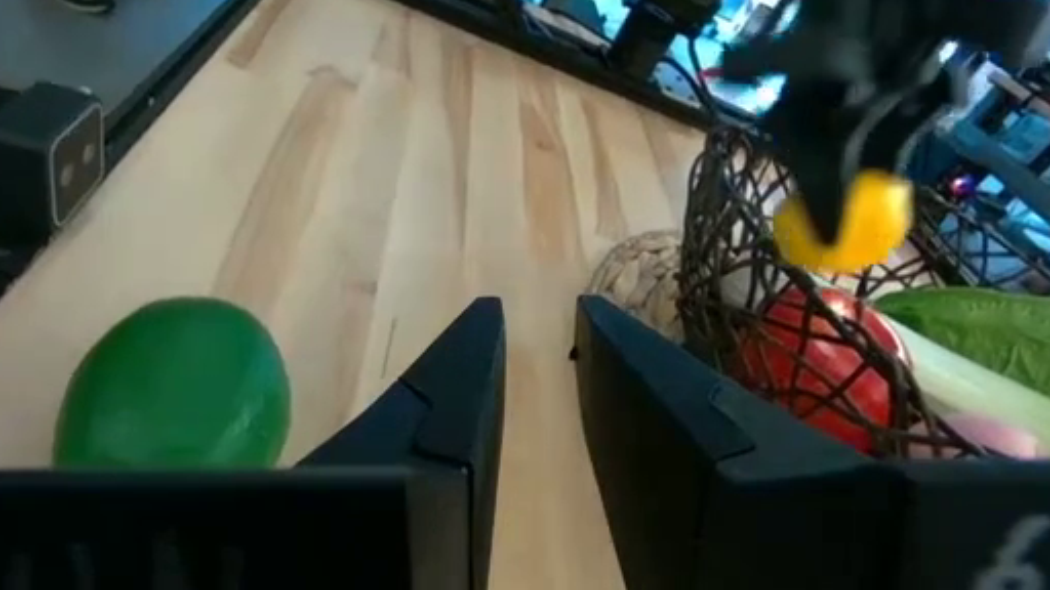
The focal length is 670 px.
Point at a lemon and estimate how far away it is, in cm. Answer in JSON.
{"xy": [878, 201], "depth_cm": 32.7}
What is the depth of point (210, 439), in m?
0.19
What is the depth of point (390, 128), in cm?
47.3
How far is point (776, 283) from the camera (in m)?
0.33
